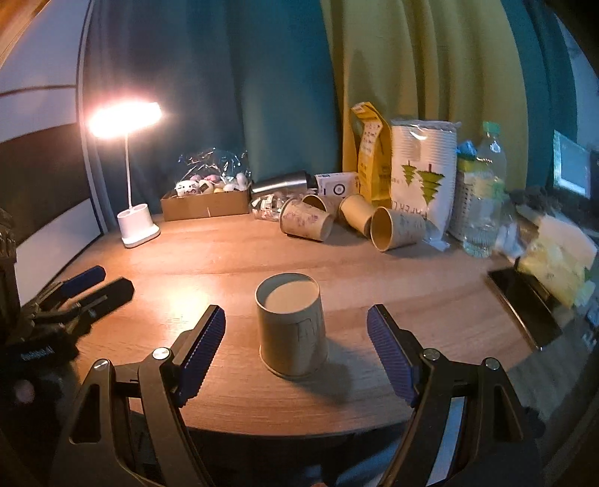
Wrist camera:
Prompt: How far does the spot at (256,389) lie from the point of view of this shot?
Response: About 18.7 centimeters.

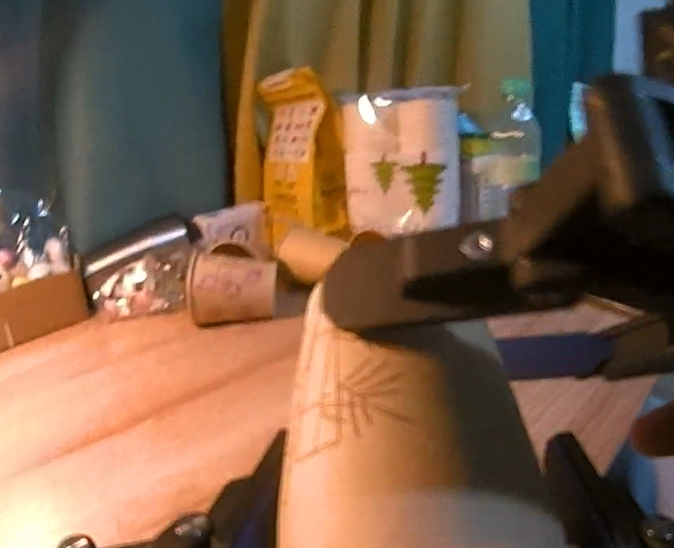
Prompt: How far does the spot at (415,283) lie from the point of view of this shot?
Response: About 8.0 centimeters.

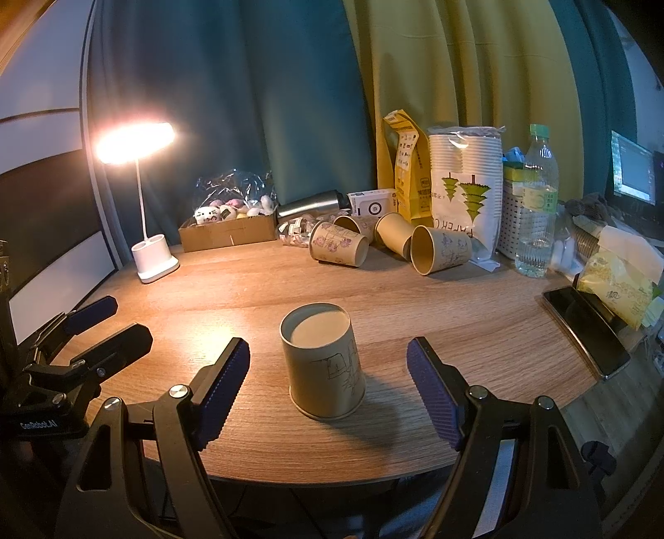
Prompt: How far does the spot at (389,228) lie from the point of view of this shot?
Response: About 43.6 centimeters.

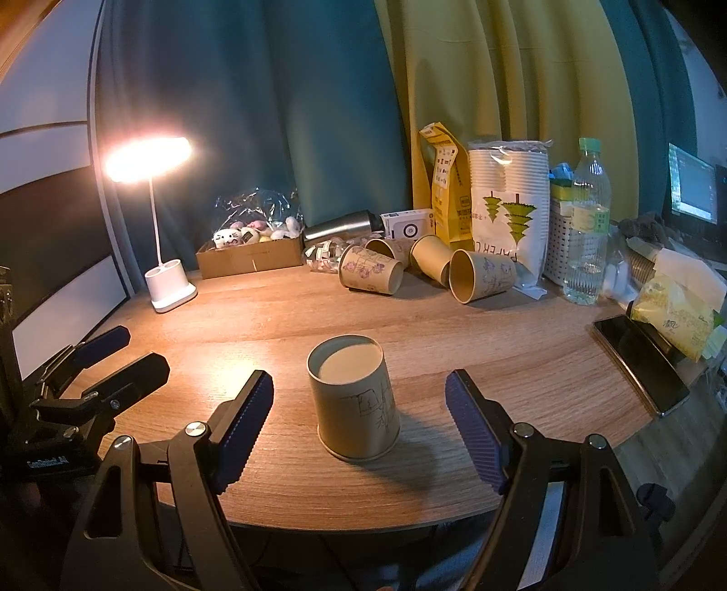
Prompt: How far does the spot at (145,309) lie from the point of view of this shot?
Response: About 49.2 centimeters.

